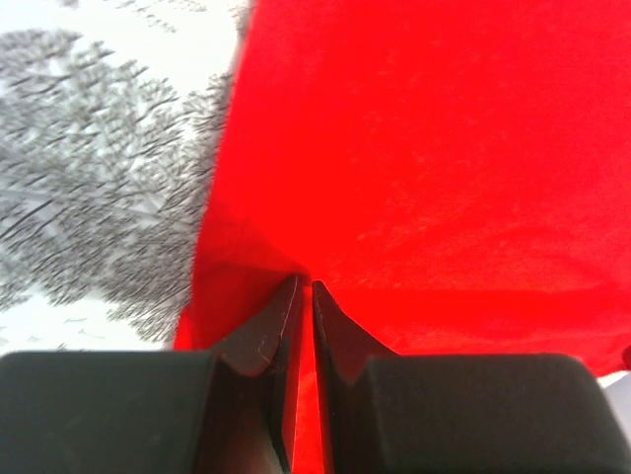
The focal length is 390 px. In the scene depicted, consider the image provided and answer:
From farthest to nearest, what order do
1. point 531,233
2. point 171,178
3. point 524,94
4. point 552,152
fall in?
point 531,233
point 552,152
point 524,94
point 171,178

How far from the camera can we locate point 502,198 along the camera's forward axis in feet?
0.518

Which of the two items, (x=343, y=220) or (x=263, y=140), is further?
(x=343, y=220)

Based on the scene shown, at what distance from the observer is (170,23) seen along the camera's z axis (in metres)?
0.079

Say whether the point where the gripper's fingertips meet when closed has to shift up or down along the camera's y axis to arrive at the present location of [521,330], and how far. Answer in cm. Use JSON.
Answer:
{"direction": "down", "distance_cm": 4.3}

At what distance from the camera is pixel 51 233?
0.330 ft

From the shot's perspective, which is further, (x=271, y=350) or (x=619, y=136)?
(x=619, y=136)

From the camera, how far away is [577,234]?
0.653ft

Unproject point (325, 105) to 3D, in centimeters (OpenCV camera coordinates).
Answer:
(0.5, -3.7, 10.5)

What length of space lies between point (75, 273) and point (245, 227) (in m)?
0.051

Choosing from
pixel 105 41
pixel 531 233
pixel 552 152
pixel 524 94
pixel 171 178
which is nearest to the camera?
pixel 105 41

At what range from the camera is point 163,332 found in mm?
143

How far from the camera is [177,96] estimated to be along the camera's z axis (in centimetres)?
8.9

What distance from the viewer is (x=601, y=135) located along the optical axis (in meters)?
0.152

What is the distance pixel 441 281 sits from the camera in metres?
0.188

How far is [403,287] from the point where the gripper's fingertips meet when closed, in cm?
5.5

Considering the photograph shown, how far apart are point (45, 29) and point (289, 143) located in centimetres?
5.9

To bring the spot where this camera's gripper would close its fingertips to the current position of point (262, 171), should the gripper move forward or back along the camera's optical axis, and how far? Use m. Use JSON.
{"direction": "back", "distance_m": 0.038}

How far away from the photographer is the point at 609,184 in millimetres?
176

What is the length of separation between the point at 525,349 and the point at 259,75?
11.04 inches

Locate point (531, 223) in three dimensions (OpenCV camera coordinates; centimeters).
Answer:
(10.4, -0.8, 17.8)

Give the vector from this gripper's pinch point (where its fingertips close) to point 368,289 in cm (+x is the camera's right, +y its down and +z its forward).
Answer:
(2.8, 0.4, 2.1)

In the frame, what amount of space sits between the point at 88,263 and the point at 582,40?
16.3cm

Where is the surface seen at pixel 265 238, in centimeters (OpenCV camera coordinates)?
(-1.4, -0.1, 13.0)

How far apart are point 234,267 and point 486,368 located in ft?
0.354

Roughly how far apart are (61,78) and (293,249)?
0.084m
